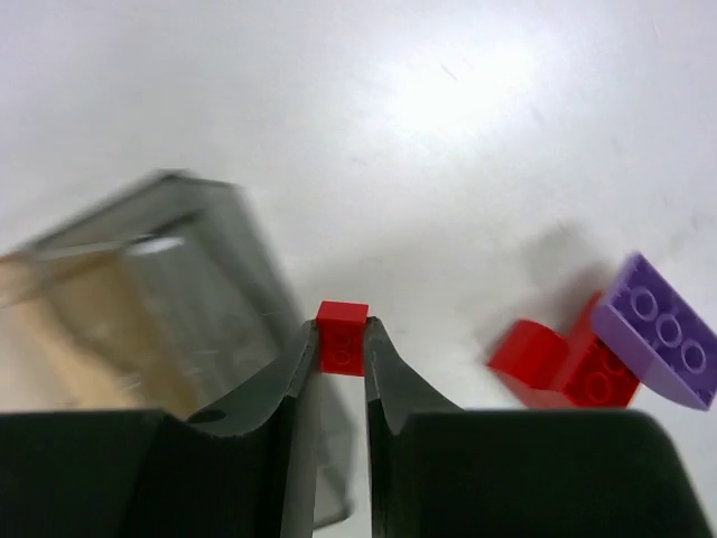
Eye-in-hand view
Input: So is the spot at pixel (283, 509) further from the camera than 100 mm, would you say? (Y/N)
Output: N.
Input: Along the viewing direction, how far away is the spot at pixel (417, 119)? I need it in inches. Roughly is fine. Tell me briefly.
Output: The spot at pixel (417, 119) appears at a camera distance of 8 in.
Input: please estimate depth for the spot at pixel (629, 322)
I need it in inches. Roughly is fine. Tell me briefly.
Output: The distance between the lens and the spot at pixel (629, 322) is 7 in.
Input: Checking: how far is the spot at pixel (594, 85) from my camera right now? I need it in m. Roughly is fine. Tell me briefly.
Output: From where the picture was taken, the spot at pixel (594, 85) is about 0.21 m away.
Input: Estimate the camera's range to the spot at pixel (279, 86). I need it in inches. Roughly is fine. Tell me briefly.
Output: The camera is separated from the spot at pixel (279, 86) by 9 in.
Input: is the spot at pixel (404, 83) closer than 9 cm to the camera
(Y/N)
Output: N.
